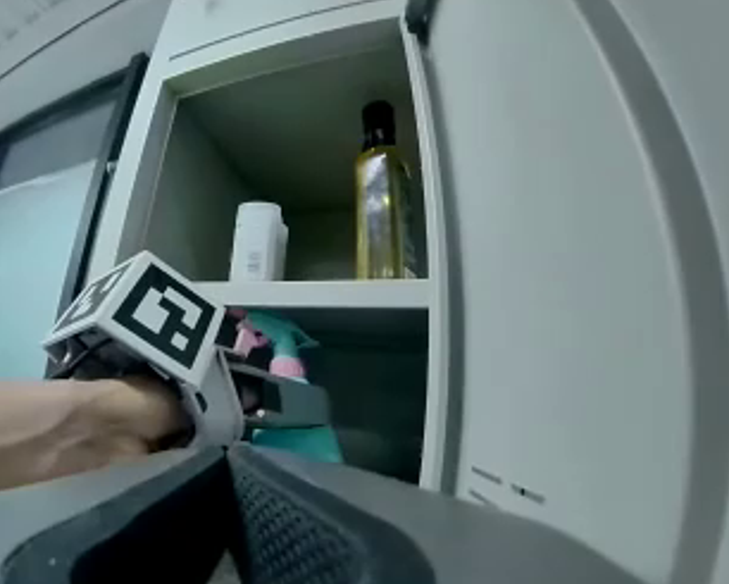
Of the yellow bottle at x=379, y=201 and the shelf at x=329, y=294, the more distant from the viewpoint is the yellow bottle.
Between the shelf at x=329, y=294 and the yellow bottle at x=379, y=201, the distance is 10.6 centimeters.
The range from the camera to the point at x=98, y=139 is 138.4 centimeters.
